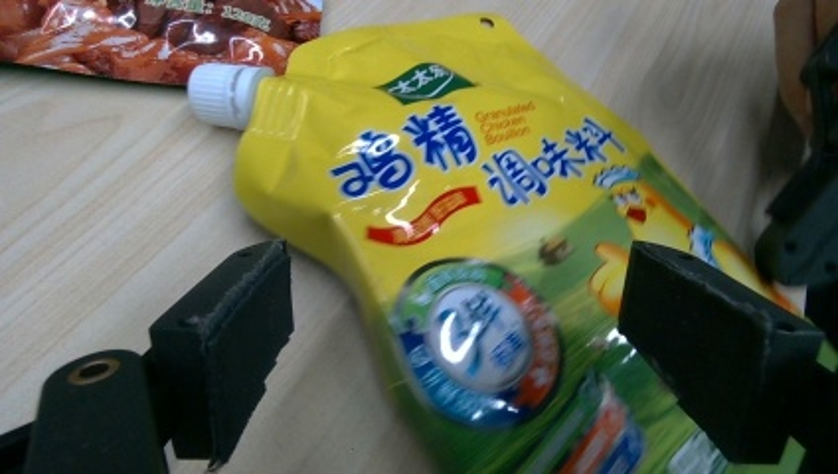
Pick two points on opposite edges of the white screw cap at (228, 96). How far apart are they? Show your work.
True size ≈ 2.0 cm
Edges: (226, 126), (232, 63)
Apparent size = √((232 - 226)² + (126 - 63)²) = 63 px
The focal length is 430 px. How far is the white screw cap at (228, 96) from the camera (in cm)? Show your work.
Depth = focal length × true size / apparent size = 430 × 2.0 / 63 = 13.7 cm
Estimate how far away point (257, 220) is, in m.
0.131
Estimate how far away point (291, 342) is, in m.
0.119
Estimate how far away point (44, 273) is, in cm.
11.7
